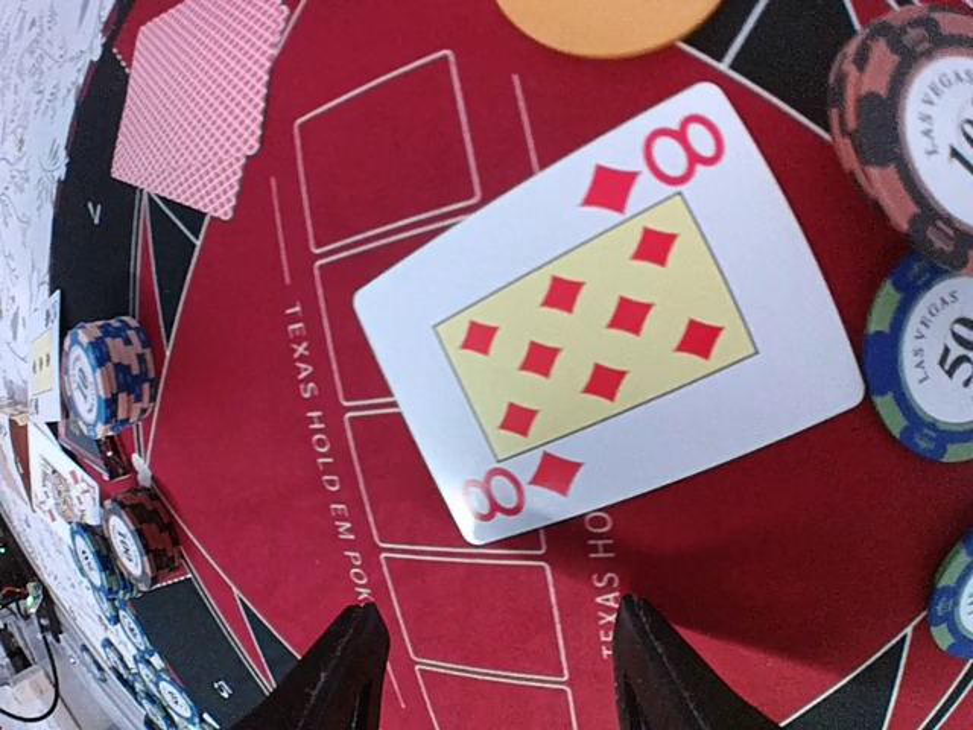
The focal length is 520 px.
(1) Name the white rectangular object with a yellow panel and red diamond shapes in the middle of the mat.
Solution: An eight of diamonds playing card
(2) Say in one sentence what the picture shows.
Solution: The picture shows a gripper's view of a poker table with a playing card, chips and face-down cards on a red mat.
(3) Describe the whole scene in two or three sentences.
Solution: A playing card lies face up on a red poker mat printed with white lines and lettering, with two dark gripper fingers at the bottom edge. Stacks of poker chips stand along the left and right sides, and face-down cards with a red and white patterned back sit at the upper left. Part of a round orange-yellow object shows at the top edge.
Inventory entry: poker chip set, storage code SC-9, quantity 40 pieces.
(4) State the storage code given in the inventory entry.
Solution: SC-9
(5) Determine the lateral and vertical displacement of the end effector required to align it with the point at pixel [608, 19] in the gripper's frame. Roughly is fine. Use a full sentence.
Solution: To center the point at pixel [608, 19] on the tool axis, the gripper moves 21 millimeters right and 110 millimeters up.
